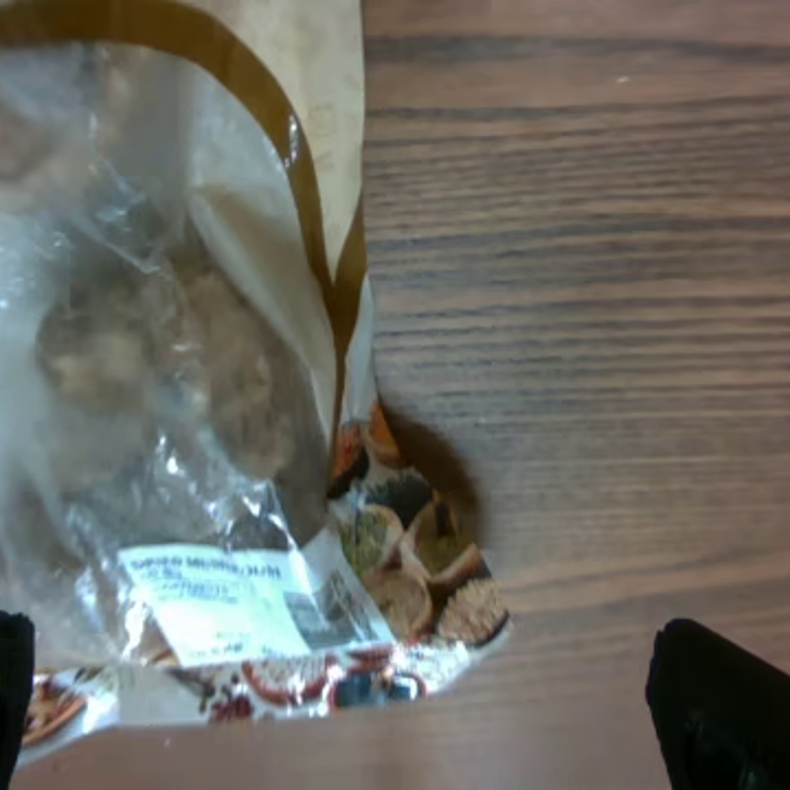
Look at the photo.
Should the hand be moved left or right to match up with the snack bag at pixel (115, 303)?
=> Left
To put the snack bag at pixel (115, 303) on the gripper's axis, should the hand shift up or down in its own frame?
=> Up
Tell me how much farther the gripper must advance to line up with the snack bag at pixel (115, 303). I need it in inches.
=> 1.7 inches
